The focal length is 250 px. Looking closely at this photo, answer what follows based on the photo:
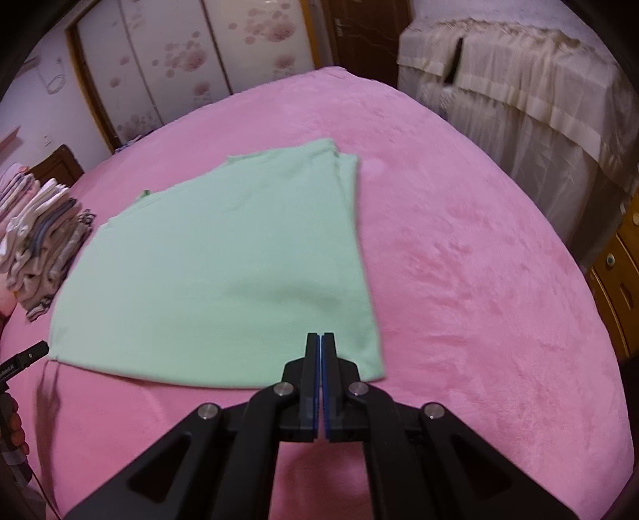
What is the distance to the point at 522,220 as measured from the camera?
0.533ft

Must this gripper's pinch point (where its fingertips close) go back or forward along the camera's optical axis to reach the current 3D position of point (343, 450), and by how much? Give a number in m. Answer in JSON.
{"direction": "back", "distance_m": 0.030}

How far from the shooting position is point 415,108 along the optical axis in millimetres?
322

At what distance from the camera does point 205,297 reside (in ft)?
0.559

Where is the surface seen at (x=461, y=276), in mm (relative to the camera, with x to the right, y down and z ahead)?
(94, 1, 145)

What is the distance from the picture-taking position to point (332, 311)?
5.74 inches

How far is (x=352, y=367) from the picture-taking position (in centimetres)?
9.3

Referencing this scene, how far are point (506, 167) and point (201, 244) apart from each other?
0.894 metres

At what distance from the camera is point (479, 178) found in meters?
0.201

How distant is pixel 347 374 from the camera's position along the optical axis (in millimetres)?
89

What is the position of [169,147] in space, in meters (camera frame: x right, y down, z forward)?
(-0.448, -0.379, 0.547)

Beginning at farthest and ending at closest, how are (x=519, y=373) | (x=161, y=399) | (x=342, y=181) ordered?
(x=342, y=181)
(x=161, y=399)
(x=519, y=373)

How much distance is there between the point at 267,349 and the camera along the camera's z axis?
0.139 m

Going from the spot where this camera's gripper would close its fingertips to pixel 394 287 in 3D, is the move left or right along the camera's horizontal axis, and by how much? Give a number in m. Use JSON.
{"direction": "right", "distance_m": 0.045}

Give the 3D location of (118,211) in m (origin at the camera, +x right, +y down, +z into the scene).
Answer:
(-0.416, -0.132, 0.358)

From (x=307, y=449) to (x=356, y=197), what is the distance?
190 mm

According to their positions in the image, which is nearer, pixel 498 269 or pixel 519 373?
pixel 519 373

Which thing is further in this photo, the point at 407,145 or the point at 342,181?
the point at 407,145

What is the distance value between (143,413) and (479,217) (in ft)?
1.011

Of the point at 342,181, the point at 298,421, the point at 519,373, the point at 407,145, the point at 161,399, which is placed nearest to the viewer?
the point at 298,421

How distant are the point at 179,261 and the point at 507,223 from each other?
29.8cm

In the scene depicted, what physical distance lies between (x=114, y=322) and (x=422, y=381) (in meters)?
0.270

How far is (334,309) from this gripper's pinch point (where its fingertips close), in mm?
25

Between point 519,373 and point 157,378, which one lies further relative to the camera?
point 157,378

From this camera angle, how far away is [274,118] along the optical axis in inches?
16.18

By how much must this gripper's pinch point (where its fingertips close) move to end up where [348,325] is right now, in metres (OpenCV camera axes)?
(0.014, -0.008, 0.010)

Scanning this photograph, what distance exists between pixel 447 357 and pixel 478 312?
0.037 metres
